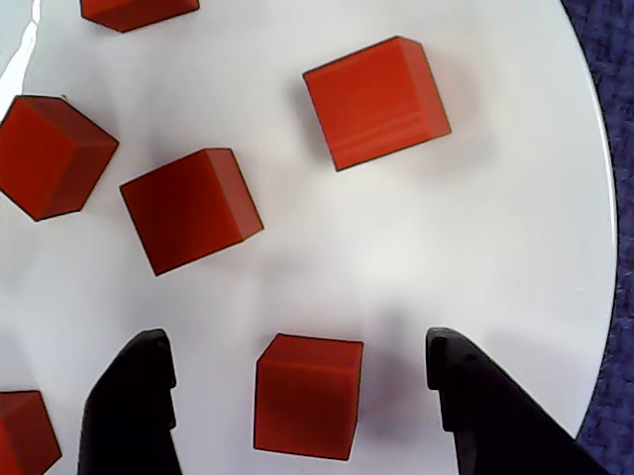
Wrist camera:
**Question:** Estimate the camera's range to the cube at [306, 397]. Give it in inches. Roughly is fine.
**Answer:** Approximately 4 in.

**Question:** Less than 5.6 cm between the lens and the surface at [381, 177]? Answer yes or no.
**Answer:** No.

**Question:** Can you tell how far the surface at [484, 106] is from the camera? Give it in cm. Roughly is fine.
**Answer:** Approximately 12 cm.

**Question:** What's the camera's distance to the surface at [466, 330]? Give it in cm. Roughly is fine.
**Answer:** Approximately 13 cm.

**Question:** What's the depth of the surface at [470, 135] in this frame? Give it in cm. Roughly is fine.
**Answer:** Approximately 12 cm.

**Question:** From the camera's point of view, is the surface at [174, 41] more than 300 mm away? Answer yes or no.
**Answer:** No.

